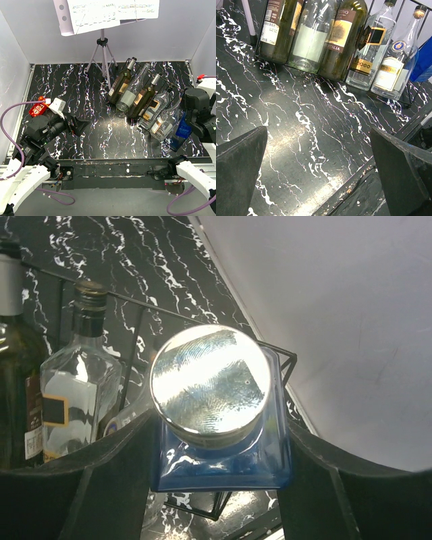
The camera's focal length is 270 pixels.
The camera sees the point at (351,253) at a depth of 29.2 cm.
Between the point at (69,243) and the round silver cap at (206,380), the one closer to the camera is the round silver cap at (206,380).
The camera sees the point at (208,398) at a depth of 9.8 cm.
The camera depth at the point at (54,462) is 7.5 cm.
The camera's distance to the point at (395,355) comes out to 28.1 cm.
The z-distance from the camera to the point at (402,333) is 26.7 cm.
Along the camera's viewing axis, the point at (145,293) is 50.4 cm out.
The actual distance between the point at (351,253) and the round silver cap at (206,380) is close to 28.3 cm.
